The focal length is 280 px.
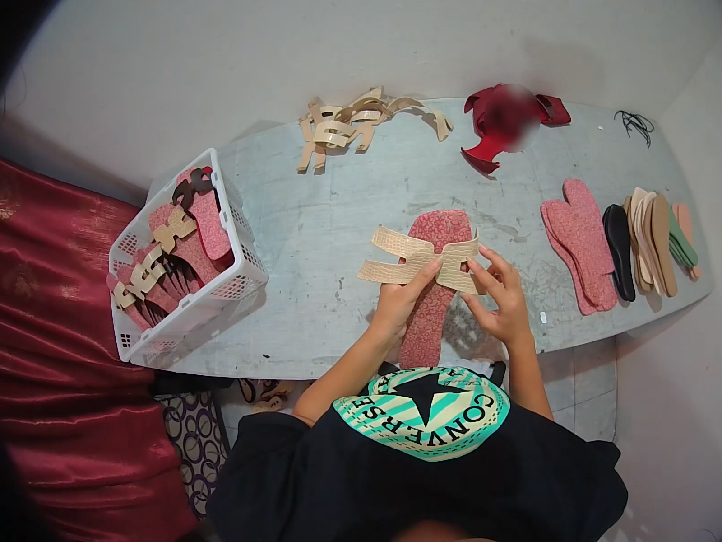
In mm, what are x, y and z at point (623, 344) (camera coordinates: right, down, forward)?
(1372, 405, 937)

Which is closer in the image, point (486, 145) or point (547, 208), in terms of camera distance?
point (547, 208)

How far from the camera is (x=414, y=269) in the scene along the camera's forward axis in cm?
32.5

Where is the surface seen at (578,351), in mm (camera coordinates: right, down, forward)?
(1047, 404, 1009)

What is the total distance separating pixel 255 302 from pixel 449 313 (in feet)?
1.373

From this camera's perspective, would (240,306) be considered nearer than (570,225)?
No

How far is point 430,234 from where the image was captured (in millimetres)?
309

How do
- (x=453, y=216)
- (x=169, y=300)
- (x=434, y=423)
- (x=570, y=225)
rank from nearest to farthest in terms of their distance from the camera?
(x=434, y=423)
(x=453, y=216)
(x=570, y=225)
(x=169, y=300)

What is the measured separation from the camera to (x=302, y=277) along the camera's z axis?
593 millimetres

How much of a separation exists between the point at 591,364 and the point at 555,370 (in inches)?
9.05

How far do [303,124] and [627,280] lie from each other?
36.29 inches

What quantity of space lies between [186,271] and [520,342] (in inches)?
28.52

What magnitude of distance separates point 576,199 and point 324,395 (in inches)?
25.85

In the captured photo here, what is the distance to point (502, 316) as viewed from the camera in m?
0.308

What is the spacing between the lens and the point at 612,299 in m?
0.424

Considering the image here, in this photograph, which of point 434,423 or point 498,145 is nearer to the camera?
point 434,423

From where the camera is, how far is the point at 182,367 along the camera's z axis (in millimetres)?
609

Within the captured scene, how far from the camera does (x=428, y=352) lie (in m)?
0.386

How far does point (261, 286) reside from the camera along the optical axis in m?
0.605

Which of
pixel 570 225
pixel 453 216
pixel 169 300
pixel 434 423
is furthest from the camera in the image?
pixel 169 300

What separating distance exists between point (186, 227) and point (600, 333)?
917 mm

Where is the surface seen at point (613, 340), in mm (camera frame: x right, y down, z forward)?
(1288, 374, 957)

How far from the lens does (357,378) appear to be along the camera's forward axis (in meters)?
0.344
